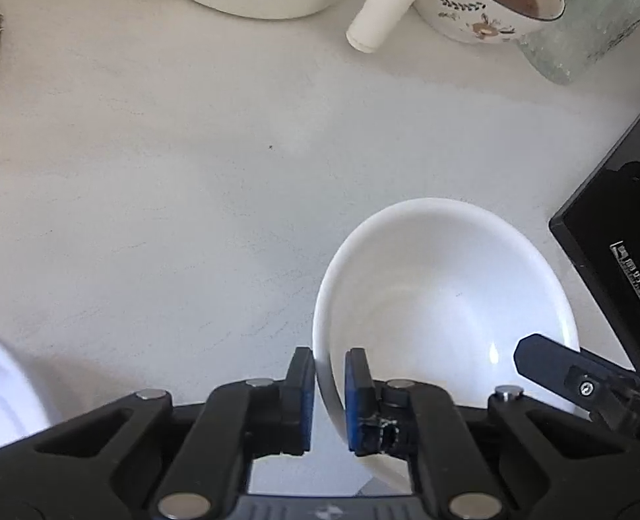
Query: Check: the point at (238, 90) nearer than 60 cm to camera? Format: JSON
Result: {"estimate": true}
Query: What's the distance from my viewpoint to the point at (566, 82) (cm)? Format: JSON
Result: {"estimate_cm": 42.6}
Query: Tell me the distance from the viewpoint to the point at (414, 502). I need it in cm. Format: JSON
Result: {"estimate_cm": 6.2}
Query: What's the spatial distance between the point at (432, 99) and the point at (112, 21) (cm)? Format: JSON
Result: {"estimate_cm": 23.6}
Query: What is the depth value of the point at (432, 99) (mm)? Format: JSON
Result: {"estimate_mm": 352}
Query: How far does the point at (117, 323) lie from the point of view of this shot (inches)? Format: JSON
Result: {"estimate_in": 9.1}
